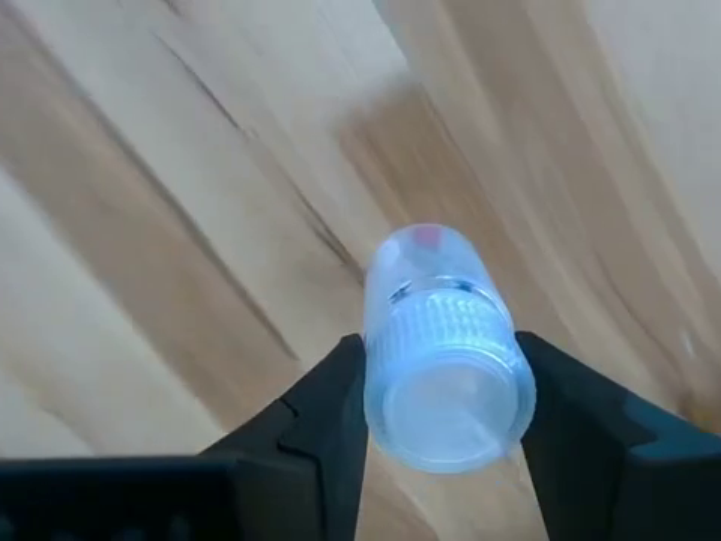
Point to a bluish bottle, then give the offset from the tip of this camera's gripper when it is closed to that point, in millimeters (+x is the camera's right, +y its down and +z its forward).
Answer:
(442, 353), offset (-5, -5, -26)

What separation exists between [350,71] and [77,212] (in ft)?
0.344

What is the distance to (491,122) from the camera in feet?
0.489

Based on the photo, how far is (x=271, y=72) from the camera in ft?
0.500

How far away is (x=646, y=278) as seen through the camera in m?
0.158

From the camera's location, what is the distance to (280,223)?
16.7 cm

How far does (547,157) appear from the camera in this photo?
0.150 m

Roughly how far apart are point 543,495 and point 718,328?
0.124 m

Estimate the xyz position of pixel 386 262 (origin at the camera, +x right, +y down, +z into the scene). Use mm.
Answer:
(7, -2, 132)

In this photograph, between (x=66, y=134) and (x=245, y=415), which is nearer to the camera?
(x=66, y=134)

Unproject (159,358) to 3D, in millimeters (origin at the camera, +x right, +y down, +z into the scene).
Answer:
(-74, 33, 187)

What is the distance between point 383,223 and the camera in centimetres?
16.3

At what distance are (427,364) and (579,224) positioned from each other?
0.329 ft

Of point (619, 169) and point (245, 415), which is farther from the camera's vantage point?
point (245, 415)

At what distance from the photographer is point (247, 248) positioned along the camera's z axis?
0.170 metres

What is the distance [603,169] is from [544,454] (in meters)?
0.104

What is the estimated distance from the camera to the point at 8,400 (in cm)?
20.0
